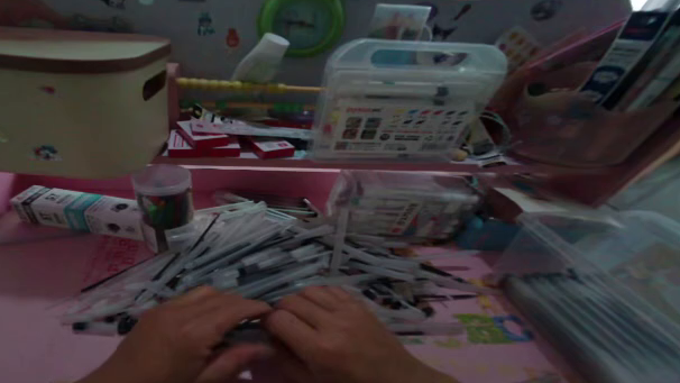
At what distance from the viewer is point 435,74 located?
1.130 ft

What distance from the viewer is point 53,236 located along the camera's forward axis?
0.366 m

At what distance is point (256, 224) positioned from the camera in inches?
15.77

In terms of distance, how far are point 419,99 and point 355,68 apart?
79mm

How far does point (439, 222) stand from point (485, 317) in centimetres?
14.8

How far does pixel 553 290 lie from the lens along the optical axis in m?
0.451

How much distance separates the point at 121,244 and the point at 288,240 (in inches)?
8.30

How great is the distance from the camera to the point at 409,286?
0.413 metres

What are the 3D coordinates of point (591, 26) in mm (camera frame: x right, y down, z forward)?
(260, -236, 451)

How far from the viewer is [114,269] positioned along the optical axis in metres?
0.348

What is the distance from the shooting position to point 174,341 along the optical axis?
0.207 meters

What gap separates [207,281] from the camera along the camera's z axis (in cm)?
33.0

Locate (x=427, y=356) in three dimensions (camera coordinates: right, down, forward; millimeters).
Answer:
(76, 204, 352)

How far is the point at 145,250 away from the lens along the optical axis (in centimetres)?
38.6

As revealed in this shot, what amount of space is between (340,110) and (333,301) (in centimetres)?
22.6

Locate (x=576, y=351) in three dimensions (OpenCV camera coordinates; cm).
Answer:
(20.9, 19.6, 38.2)
